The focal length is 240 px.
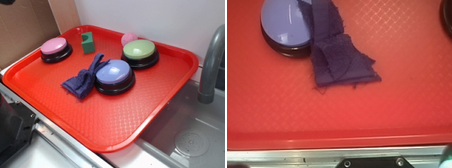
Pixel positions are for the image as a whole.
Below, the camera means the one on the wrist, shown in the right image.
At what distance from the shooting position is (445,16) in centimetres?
28.5

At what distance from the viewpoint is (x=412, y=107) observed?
28.6 cm

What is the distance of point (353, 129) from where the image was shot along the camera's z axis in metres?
0.287

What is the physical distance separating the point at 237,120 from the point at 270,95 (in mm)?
51

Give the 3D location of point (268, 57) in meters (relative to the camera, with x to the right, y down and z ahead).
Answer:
(-0.088, -0.033, 0.299)

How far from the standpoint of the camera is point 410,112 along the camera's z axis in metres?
0.285

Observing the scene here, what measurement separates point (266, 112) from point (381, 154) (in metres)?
0.149

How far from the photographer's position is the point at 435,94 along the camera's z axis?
0.937 ft

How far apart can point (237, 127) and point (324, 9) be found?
6.94 inches

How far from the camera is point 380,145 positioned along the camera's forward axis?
27.7 centimetres

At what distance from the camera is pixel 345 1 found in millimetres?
301

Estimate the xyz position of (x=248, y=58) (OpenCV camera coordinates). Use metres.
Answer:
(-0.114, -0.032, 0.300)

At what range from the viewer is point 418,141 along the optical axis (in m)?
0.273

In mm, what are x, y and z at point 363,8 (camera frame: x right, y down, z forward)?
(30, -95, 299)

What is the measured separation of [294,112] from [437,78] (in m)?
0.182

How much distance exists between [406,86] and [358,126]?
0.251ft

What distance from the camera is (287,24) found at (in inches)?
10.67

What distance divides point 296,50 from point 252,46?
6.1cm
